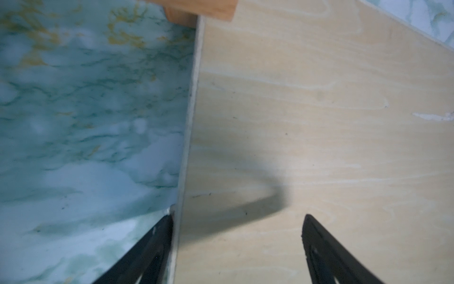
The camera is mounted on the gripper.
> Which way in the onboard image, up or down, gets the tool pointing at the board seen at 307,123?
up
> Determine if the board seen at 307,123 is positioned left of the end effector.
No
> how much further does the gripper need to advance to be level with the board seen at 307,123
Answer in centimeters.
3.6
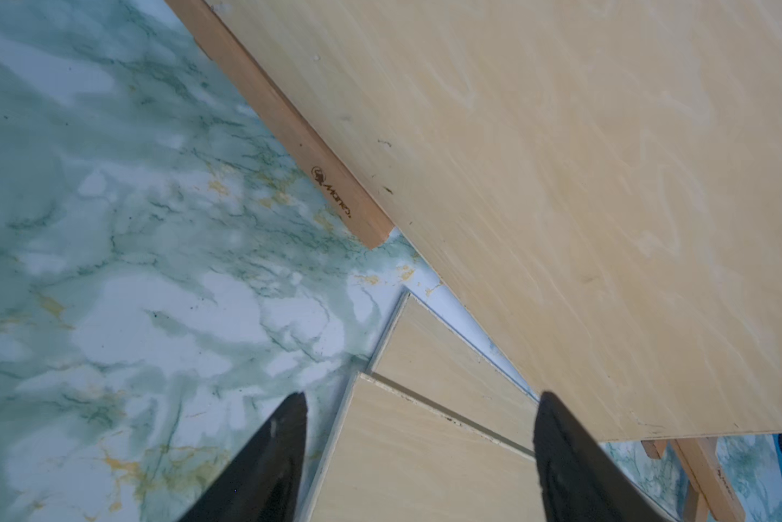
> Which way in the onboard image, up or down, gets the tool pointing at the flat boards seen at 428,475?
down
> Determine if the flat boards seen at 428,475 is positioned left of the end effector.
No
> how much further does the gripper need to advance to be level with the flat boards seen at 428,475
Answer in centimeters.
8.7
